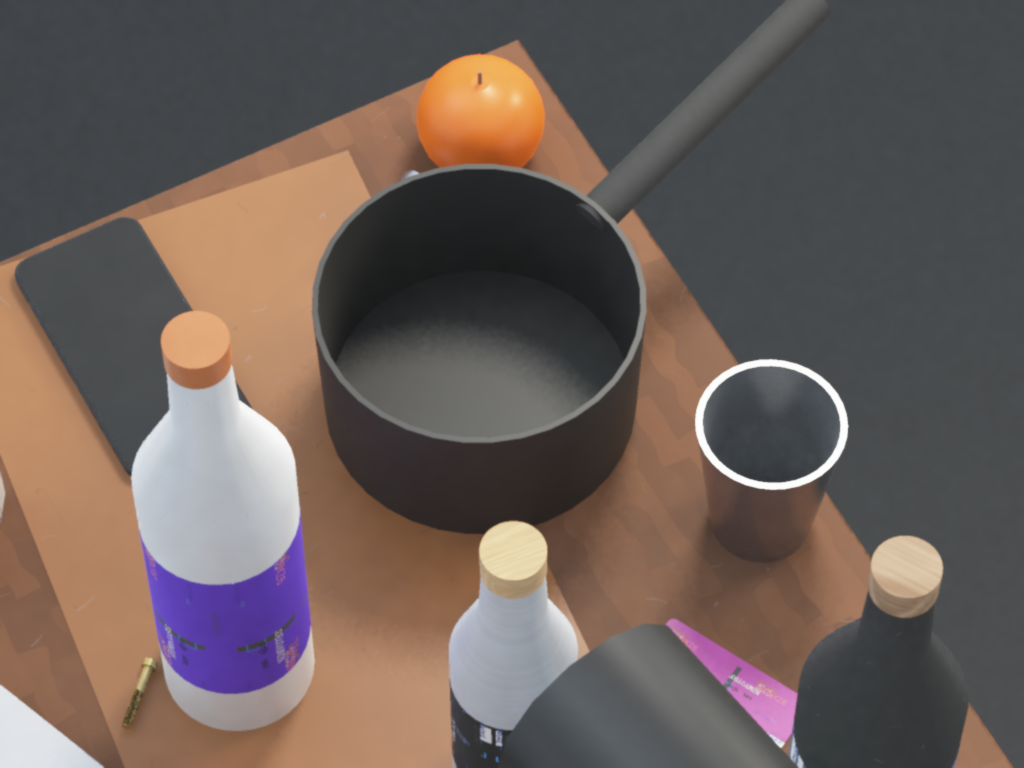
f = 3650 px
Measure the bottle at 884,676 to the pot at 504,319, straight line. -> approx 0.44m
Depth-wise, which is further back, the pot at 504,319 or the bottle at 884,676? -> The pot is more distant.
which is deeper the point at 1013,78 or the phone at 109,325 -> Farther: the point at 1013,78
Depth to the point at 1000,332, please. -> It's 3.04m away.
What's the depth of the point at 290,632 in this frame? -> 1.77m from the camera.
